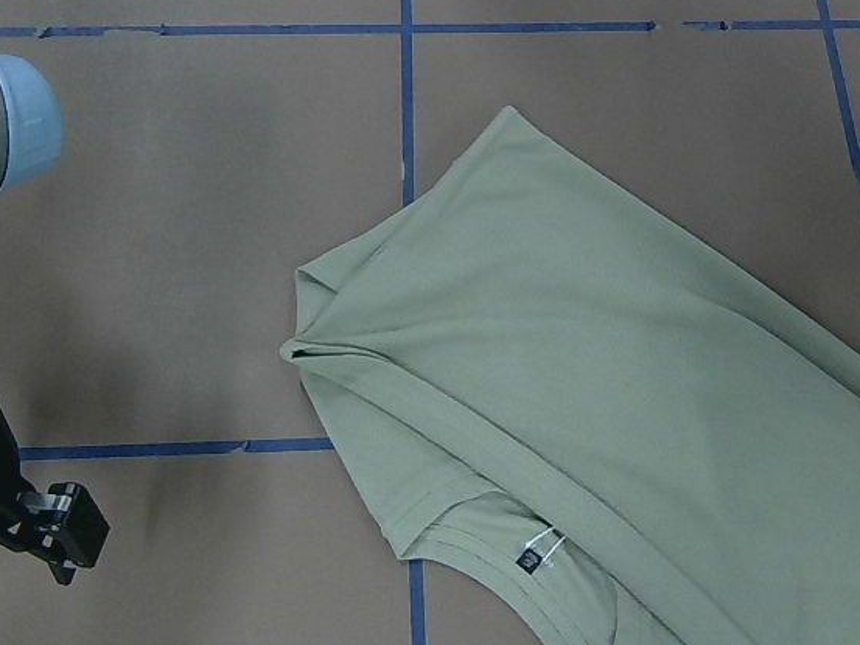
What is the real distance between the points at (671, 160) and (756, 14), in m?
0.19
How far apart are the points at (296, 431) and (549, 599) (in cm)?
23.2
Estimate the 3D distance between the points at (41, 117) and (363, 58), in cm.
40.4
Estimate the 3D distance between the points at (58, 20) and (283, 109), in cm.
22.8
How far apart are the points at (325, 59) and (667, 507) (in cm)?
49.9
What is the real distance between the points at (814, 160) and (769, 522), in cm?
34.1
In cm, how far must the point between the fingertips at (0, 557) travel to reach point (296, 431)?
22.7
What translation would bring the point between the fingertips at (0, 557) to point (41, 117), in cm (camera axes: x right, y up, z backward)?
5.6, 27.2, 7.2
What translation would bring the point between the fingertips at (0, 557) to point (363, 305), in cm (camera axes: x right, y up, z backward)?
21.5, 16.2, -16.8
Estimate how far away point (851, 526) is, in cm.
80.1
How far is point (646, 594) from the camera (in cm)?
78.2
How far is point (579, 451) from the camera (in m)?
0.83
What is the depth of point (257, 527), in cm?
80.5
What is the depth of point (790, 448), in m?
0.83
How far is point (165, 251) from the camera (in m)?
0.89
